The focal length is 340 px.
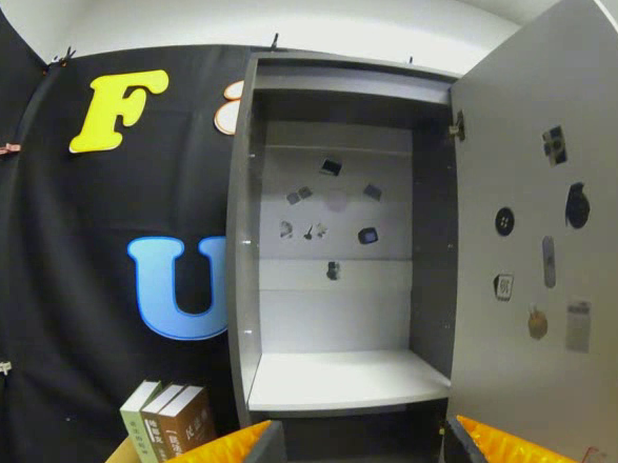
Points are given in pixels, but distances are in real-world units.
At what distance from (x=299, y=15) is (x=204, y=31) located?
0.371 metres

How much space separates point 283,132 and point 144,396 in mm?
757

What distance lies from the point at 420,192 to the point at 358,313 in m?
0.362

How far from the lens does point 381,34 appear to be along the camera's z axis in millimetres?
1135

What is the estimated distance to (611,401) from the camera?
6.37 inches

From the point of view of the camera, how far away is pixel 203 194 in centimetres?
91.5

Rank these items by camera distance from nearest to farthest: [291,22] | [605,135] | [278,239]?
[605,135] < [278,239] < [291,22]

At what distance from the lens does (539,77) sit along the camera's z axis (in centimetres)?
29.1

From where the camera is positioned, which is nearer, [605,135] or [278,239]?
[605,135]

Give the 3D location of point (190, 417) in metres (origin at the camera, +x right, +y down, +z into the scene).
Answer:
(-0.258, 0.411, 0.555)

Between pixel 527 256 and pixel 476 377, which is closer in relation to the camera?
pixel 527 256

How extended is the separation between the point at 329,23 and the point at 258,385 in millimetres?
1376

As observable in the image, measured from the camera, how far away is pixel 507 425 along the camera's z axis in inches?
11.76

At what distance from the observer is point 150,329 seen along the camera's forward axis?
0.834 metres

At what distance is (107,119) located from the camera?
0.879 m

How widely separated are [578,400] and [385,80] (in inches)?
24.38

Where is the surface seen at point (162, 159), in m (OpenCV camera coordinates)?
(-0.431, -0.244, 0.903)

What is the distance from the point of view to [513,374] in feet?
1.045

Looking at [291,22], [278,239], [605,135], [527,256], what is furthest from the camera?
[291,22]

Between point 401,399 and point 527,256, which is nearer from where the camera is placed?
point 527,256

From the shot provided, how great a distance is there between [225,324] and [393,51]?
125.0 cm

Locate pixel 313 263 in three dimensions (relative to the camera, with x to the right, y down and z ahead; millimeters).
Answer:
(9, 86, 792)

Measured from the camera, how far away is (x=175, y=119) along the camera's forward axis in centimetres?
92.5
